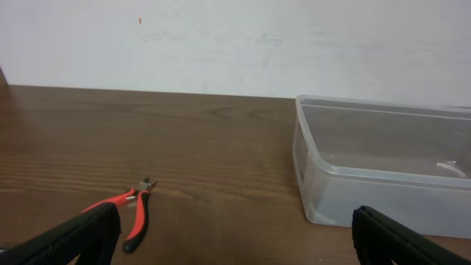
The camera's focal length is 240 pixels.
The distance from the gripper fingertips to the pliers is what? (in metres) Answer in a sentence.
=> Measured at the fingertips, my distance to the pliers is 0.254 meters.
